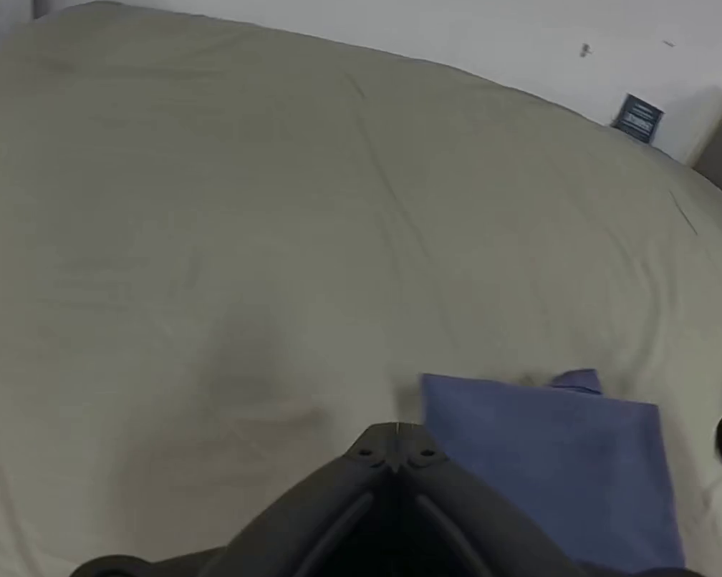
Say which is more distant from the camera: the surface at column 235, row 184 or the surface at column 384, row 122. The surface at column 384, row 122.
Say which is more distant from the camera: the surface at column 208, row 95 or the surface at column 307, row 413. The surface at column 208, row 95.
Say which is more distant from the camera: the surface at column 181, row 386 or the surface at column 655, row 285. The surface at column 655, row 285.
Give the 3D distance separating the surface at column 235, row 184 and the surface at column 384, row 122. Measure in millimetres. 275 mm.
